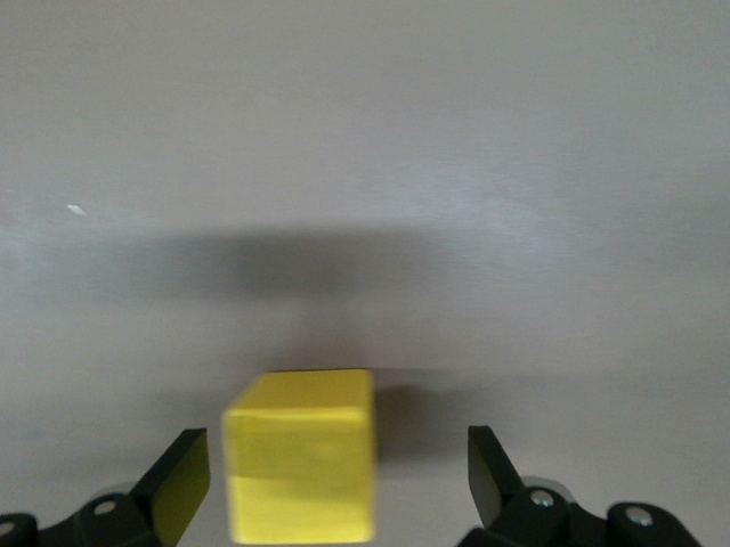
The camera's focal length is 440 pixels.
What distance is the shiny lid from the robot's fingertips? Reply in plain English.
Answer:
I can't find the shiny lid in this picture.
